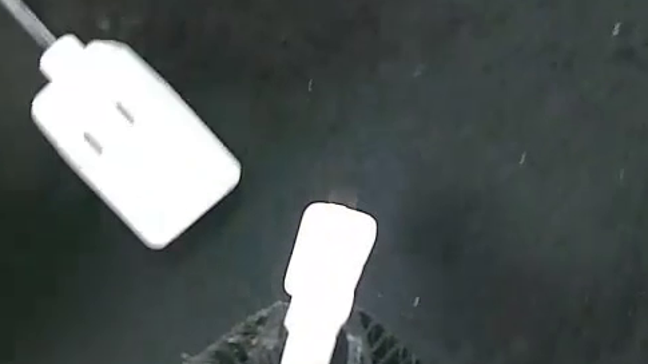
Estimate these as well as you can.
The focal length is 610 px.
For the outlet socket at x=136, y=158, the width is 3.3 centimetres.
Along its longest axis, the outlet socket at x=136, y=158 measures 5.7 centimetres.
